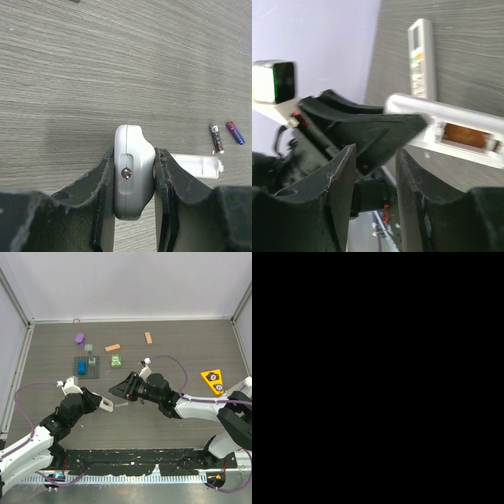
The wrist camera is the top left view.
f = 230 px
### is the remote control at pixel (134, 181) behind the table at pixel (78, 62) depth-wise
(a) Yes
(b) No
(b) No

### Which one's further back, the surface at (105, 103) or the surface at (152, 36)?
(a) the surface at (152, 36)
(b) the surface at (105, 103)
(a) the surface at (152, 36)

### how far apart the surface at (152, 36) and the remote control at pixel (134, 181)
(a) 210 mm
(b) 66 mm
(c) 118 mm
(a) 210 mm

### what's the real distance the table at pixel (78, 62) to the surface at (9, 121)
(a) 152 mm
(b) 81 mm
(b) 81 mm

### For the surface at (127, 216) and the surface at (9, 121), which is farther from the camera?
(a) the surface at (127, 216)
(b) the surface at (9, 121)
(b) the surface at (9, 121)

